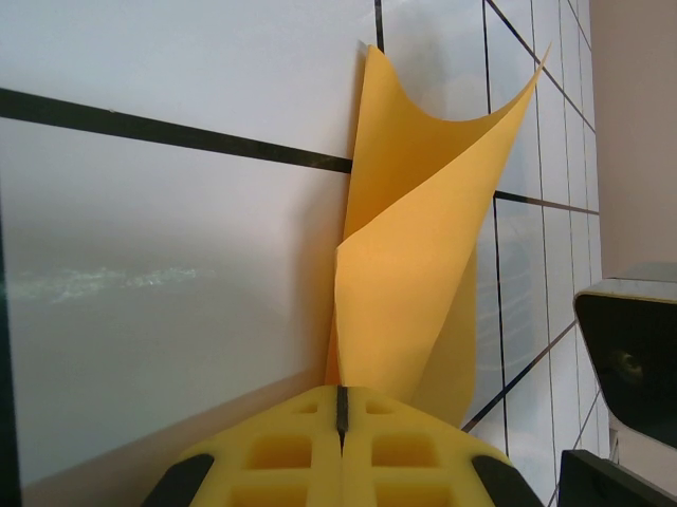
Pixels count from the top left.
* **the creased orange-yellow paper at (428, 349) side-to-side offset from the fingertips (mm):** 26 to the right
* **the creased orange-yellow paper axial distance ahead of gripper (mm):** 29
